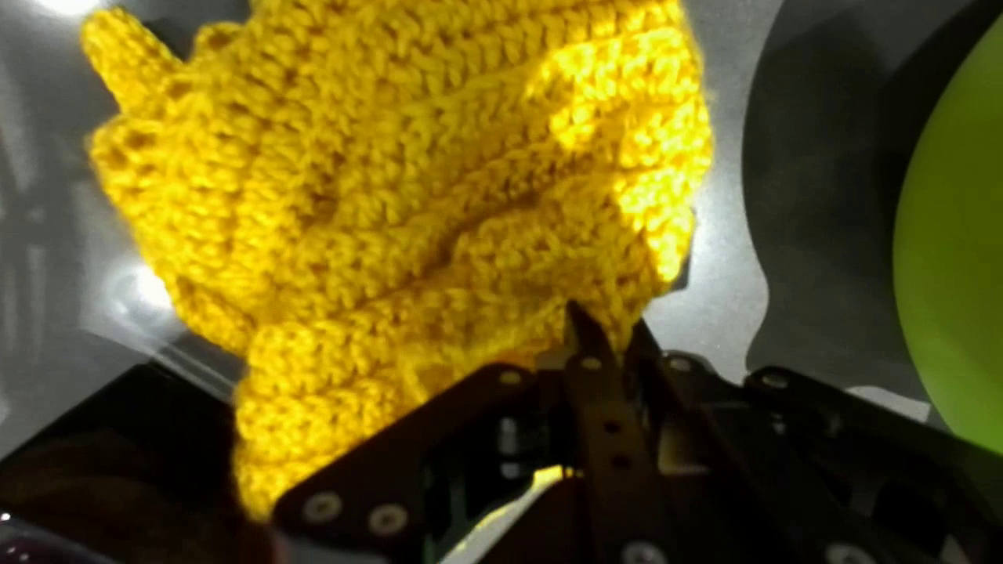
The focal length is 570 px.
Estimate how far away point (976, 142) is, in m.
0.13
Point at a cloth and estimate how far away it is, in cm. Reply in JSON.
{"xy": [407, 181], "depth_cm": 15.2}
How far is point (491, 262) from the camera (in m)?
0.15
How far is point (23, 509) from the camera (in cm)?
14.0
